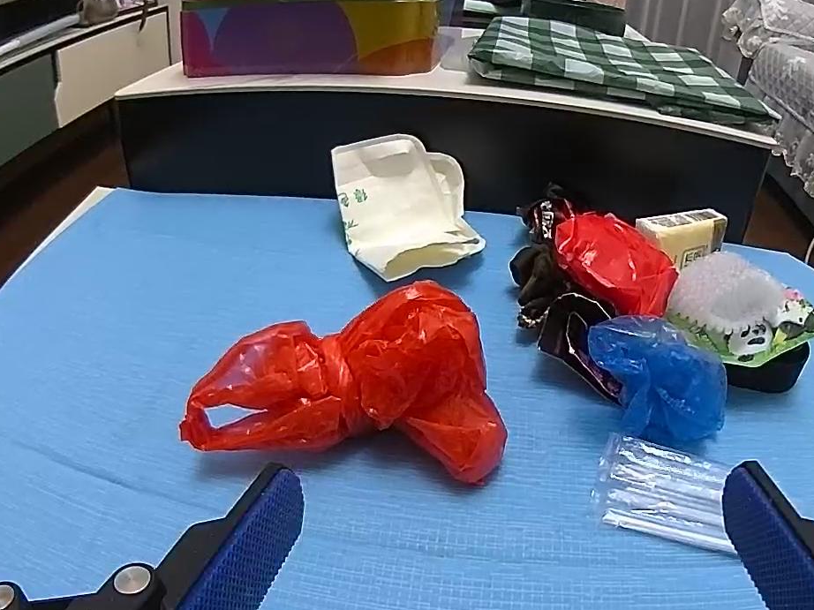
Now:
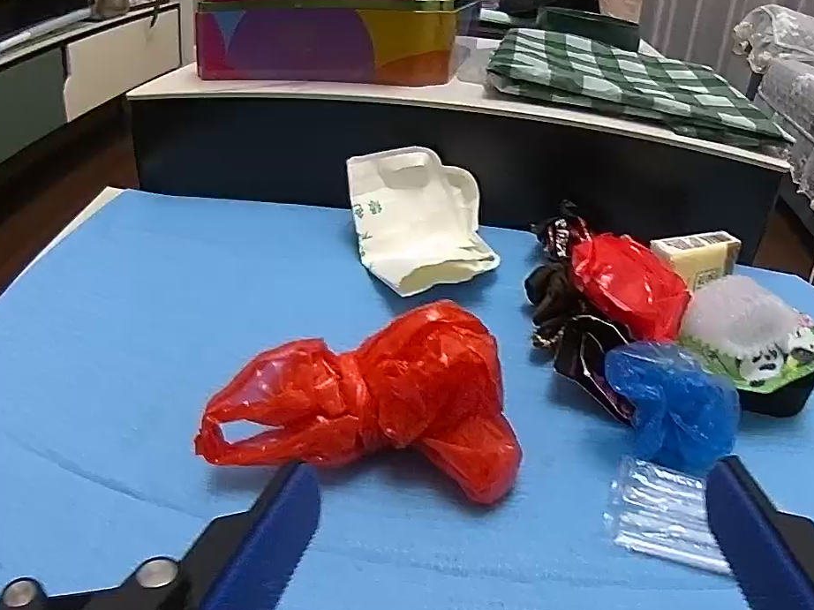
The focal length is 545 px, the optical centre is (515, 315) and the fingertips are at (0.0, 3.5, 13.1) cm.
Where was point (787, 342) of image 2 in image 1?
[776, 315]
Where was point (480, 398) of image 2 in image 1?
[461, 376]
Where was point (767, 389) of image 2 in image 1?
[756, 364]
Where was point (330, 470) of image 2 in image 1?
[314, 453]
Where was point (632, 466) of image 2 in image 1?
[619, 443]
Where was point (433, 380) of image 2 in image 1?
[412, 358]
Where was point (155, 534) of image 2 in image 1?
[146, 522]
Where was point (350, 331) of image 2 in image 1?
[336, 318]
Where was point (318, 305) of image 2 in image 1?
[302, 292]
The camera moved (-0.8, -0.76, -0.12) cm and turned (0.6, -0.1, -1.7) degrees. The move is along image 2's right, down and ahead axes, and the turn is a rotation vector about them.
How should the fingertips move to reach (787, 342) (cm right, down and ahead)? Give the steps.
In image 1: (776, 315)
Lens distortion: too large to triangulate
Depth by eye ≈ 29.2 cm
Right of the camera ≈ 16.1 cm
Down from the camera ≈ 1.5 cm
Offset = (right, down, depth) − fingertips = (16.1, 1.5, 29.2) − (0.0, 3.5, 13.1) = (16.1, -2.0, 16.1) cm
Between the fingers? no
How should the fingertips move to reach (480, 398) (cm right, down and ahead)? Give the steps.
In image 1: (461, 376)
Lens distortion: small
Without the rotation = (461, 376) rotated by (-0.6, 0.1, 1.7) degrees = (460, 380)
Shift in x = 460 − 480 = -20 px
Pixels from centre = 460 − 515 = -55 px
Depth = (focal length × move right − pixels from centre × move ahead) / shift = (545 × (-0.8) − (-55) × (-0.12)) / (-20) = (-436 − 6.6) / (-20) = -442.6 / (-20) = 22.1 cm
Right of the camera = (x − centre x) × depth / focal length = (480 − 515) × 22.1 / 545 = -1.4 cm
Down from the camera = (y − centre y) × depth / focal length = (398 − 315) × 22.1 / 545 = 3.4 cm
Offset = (right, down, depth) − fingertips = (-1.4, 3.4, 22.1) − (0.0, 3.5, 13.1) = (-1.4, -0.1, 9.0) cm
Between the fingers? no
